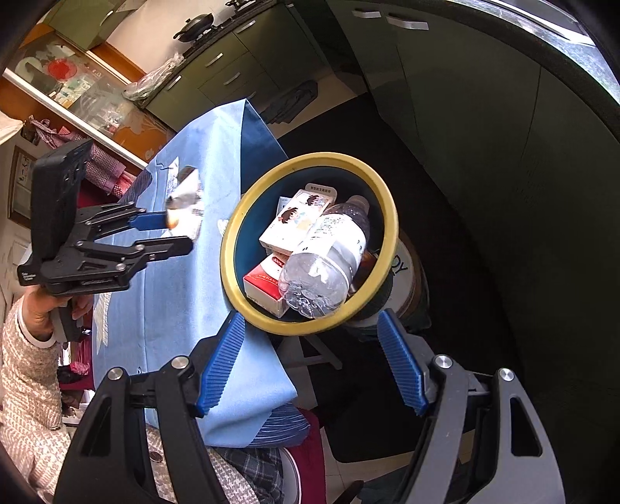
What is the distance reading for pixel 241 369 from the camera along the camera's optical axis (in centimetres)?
24.5

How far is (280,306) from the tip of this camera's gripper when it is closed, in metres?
0.13

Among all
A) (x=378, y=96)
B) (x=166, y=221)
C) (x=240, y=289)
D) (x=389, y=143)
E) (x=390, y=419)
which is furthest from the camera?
(x=389, y=143)

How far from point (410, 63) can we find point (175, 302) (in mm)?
665

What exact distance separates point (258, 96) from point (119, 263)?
187.1cm

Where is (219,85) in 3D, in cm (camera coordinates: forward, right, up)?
(132.9, -64.8, 124.7)

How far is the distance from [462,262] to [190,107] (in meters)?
1.97

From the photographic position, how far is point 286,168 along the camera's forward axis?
1.037 feet

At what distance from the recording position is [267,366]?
0.838ft

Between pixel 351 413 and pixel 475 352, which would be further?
pixel 351 413

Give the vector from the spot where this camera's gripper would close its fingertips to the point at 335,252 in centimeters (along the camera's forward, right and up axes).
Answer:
(7.6, 2.2, 3.9)

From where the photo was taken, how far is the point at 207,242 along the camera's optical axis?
29.4cm

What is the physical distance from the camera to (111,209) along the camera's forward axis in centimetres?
18.5

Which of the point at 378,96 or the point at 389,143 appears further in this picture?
the point at 389,143

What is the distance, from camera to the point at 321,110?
1332 millimetres

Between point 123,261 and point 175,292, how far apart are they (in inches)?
5.72

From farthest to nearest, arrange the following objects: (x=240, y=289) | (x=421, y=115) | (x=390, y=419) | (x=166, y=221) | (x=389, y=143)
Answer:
1. (x=389, y=143)
2. (x=390, y=419)
3. (x=421, y=115)
4. (x=240, y=289)
5. (x=166, y=221)

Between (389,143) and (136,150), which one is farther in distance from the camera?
(136,150)

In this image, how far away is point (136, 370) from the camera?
28.1 centimetres

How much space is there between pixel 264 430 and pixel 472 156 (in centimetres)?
64.6

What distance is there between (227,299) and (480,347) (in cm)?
75.6

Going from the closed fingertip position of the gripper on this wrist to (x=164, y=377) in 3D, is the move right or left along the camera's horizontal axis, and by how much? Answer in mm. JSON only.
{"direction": "left", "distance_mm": 49}

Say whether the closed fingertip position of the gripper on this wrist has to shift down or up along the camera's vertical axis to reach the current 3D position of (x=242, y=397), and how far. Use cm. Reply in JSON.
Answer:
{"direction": "down", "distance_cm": 11.7}

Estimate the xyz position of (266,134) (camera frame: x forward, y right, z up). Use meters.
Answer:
(0.528, -0.105, 0.301)

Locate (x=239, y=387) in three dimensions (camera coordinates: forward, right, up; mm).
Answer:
(227, -76, -145)

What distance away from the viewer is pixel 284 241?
0.931ft

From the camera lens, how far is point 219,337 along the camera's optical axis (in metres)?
0.09
